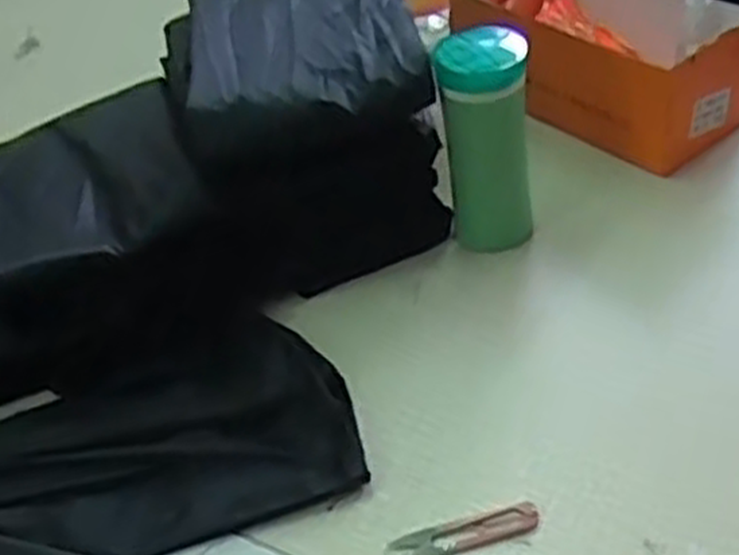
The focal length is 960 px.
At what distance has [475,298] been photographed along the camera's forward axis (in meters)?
0.838

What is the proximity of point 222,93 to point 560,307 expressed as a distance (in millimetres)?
342

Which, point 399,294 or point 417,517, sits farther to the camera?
point 399,294

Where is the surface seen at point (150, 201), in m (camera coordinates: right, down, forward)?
(-0.169, -0.059, 0.773)

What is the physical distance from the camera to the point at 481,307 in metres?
0.832

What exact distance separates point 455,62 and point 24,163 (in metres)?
0.383

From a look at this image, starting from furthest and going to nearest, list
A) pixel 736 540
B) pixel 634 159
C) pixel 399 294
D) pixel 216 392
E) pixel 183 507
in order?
pixel 634 159 → pixel 399 294 → pixel 216 392 → pixel 183 507 → pixel 736 540

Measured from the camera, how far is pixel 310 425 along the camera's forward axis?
28.34 inches

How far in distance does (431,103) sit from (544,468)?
1.032 feet

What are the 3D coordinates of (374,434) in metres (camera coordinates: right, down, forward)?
(0.004, 0.118, 0.721)

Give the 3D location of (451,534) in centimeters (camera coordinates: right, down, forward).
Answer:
(5.6, 17.4, 64.6)

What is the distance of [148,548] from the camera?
0.678 m

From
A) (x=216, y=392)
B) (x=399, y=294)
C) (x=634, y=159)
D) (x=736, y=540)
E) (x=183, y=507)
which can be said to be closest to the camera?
(x=736, y=540)

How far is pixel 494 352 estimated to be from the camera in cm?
80.2

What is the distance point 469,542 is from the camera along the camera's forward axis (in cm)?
64.0

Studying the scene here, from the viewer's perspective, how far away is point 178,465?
0.717 metres

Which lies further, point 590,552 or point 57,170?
point 57,170

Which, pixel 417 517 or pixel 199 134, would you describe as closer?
pixel 417 517

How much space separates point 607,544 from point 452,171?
0.369m

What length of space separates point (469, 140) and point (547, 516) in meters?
0.335

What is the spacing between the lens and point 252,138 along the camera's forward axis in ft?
2.556

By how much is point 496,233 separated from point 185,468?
36.0 cm

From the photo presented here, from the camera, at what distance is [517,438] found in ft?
2.335
